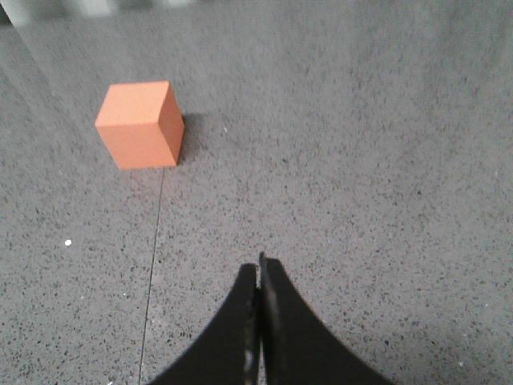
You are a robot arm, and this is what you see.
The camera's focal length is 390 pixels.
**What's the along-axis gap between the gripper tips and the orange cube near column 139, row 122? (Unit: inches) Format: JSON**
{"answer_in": 10.2}

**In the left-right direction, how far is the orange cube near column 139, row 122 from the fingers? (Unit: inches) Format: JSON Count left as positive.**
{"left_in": 4.3}

